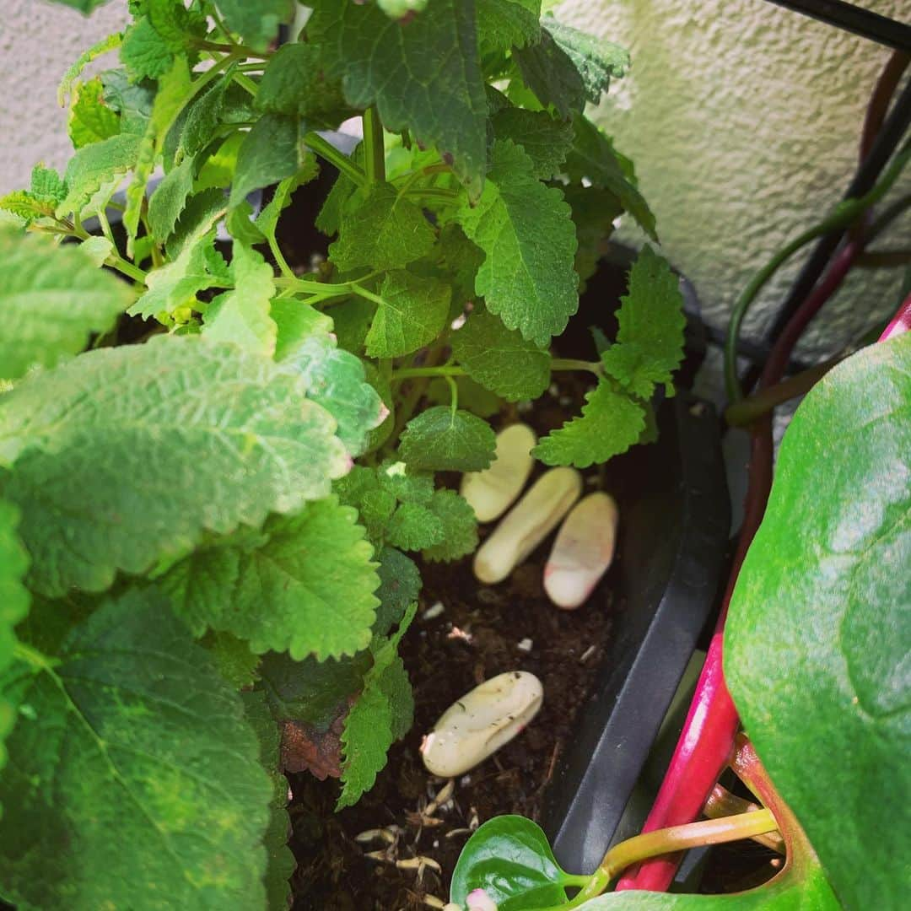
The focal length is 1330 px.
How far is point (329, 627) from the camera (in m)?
0.24
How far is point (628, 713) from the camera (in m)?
0.31
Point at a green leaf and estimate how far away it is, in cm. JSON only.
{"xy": [284, 584], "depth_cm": 23.8}
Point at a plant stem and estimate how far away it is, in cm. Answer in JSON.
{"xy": [673, 844], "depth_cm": 27.5}
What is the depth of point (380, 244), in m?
0.28
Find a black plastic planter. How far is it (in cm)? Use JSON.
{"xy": [644, 607], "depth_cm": 33.5}
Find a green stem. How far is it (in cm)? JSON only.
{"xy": [374, 146], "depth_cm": 28.7}
